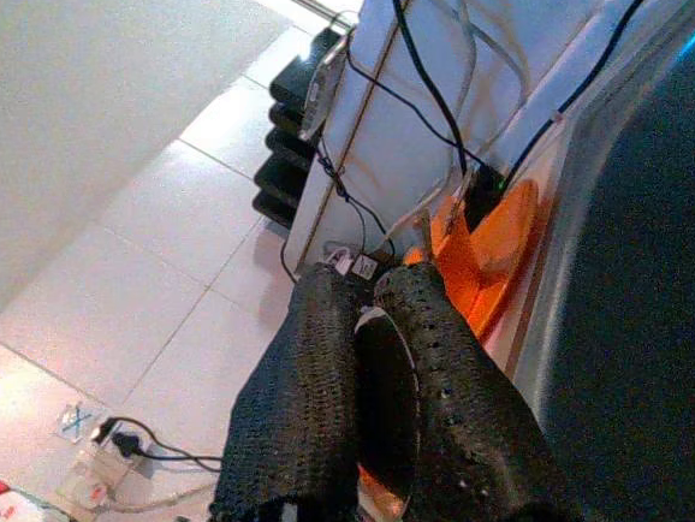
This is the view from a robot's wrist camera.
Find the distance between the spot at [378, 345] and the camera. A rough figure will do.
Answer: 8 centimetres
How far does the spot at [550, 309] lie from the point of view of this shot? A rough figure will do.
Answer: 30 centimetres
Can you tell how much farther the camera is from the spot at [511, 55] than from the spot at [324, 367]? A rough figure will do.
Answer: 41 centimetres
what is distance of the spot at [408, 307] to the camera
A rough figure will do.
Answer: 8 centimetres
